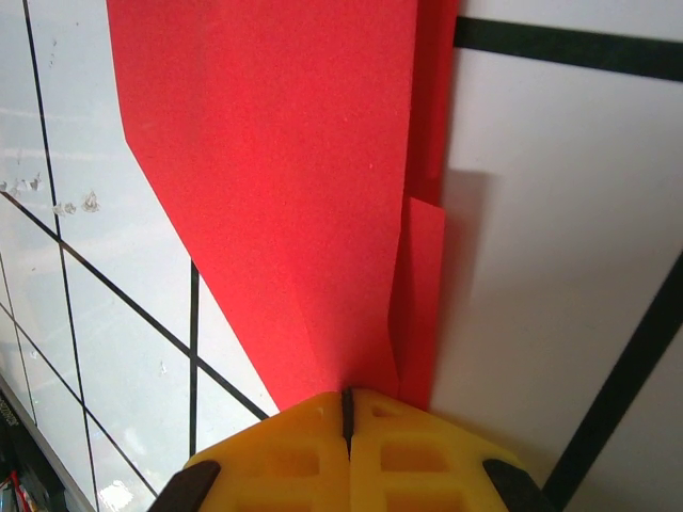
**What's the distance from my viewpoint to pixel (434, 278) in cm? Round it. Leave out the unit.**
7

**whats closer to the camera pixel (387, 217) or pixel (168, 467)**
pixel (387, 217)

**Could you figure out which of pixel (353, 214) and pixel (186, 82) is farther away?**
pixel (186, 82)

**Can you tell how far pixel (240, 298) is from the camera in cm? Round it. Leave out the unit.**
11

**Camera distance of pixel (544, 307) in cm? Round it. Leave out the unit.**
6

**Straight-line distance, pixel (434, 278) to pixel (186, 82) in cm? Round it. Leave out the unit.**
7

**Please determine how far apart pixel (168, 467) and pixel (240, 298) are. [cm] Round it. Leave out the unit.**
11

